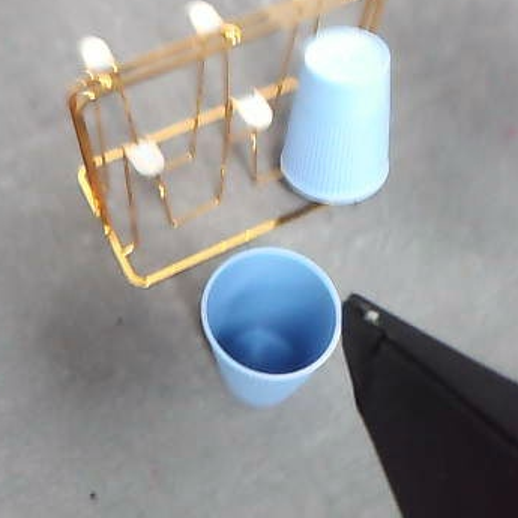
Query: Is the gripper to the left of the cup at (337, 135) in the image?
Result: yep
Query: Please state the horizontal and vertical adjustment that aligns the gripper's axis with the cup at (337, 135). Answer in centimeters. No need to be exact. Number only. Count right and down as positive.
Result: 13, 7
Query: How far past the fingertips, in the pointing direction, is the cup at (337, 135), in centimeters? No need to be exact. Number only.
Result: 35
